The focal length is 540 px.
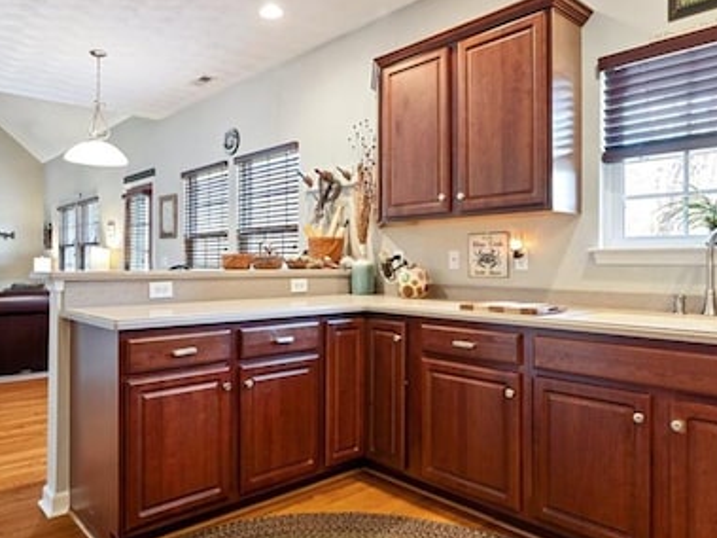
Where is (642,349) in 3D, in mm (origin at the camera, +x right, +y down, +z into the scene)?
(1020, 291, 2094)

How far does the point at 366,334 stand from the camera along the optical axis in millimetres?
3031

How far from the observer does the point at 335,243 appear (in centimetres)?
399

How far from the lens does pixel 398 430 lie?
289 cm

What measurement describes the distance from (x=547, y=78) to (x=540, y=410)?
1.55 meters

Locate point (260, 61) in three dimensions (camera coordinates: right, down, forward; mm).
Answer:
(-870, -1803, 4584)

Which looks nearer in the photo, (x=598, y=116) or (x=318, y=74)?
(x=598, y=116)

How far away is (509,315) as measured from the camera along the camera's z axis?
246 centimetres

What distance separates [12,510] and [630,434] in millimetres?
2764

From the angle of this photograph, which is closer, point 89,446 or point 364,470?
point 89,446

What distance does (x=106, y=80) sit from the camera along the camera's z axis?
4.92 metres

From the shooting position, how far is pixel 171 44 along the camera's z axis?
13.6 feet

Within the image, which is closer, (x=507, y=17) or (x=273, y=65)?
(x=507, y=17)

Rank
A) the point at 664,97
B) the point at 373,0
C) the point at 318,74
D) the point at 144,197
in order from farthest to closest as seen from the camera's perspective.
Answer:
1. the point at 144,197
2. the point at 318,74
3. the point at 373,0
4. the point at 664,97

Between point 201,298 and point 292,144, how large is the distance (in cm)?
200

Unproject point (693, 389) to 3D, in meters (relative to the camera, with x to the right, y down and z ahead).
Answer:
(1.13, 0.41, 1.99)

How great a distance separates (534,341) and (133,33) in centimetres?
357

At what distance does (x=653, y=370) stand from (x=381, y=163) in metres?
1.94

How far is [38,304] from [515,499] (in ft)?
16.1

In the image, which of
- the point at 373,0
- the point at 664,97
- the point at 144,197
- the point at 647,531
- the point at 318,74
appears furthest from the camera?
the point at 144,197

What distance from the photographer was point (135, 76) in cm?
483

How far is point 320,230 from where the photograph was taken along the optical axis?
4.25 metres

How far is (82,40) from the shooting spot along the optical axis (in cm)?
399
